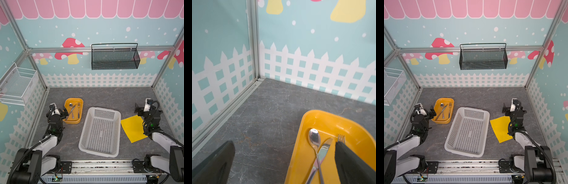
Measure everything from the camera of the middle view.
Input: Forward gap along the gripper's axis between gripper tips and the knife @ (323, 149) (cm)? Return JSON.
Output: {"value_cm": 11.1}
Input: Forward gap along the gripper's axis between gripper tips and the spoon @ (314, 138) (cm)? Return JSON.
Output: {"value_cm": 12.6}
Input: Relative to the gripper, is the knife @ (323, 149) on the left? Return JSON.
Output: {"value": false}
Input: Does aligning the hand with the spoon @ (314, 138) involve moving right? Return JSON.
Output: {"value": true}
